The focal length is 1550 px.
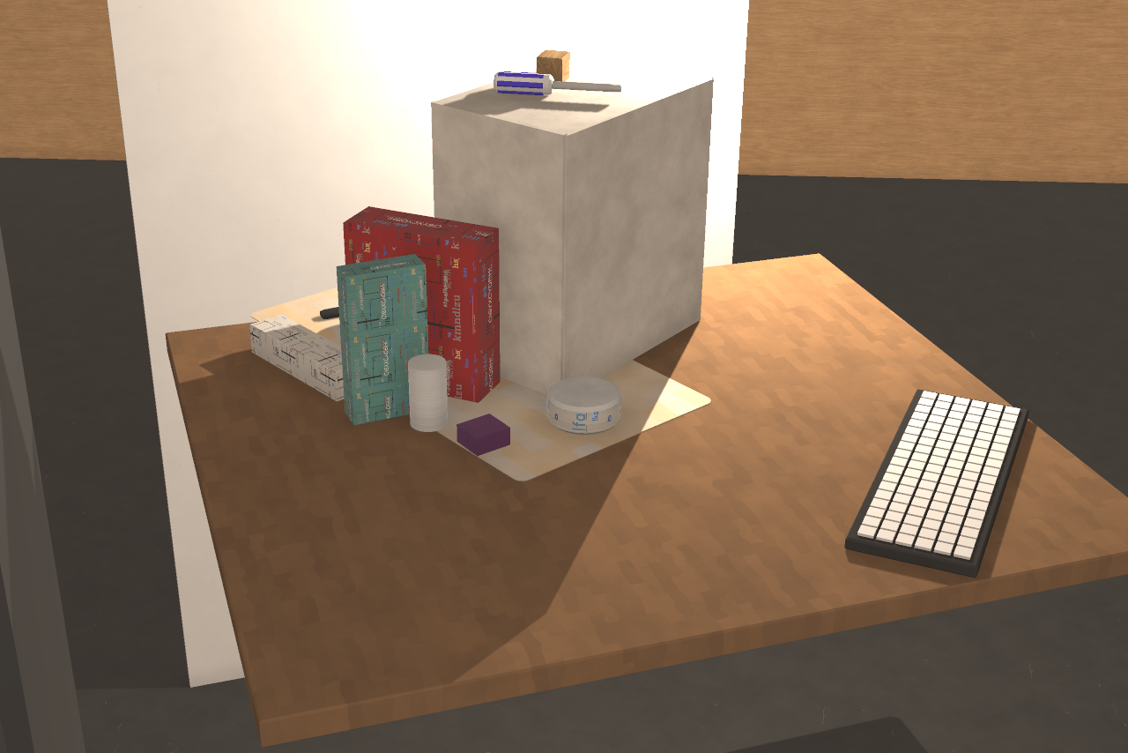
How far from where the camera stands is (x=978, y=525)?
155.3cm

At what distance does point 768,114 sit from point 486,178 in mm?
3253

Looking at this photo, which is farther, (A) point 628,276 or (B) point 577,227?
(A) point 628,276

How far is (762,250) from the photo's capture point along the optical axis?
14.407 ft

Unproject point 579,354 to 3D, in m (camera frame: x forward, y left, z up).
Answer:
(1.822, -0.018, 0.026)

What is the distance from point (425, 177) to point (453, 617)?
105.6 cm

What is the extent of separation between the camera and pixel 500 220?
178.2 centimetres

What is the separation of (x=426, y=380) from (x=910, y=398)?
0.577 m

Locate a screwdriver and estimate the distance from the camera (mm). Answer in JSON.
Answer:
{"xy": [542, 84], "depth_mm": 1799}

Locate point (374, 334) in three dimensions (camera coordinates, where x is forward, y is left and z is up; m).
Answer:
(1.722, 0.212, 0.047)

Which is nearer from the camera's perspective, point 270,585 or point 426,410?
point 270,585

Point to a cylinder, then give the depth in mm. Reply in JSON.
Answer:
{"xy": [427, 392], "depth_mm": 1727}

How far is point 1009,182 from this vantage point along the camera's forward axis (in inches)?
194.49

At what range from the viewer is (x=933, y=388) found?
186.3 cm

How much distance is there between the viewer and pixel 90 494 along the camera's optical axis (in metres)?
3.161

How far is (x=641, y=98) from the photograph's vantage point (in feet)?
5.936

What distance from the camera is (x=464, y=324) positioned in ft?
5.823

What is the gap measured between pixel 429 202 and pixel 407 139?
0.107m

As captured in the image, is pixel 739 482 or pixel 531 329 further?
pixel 531 329
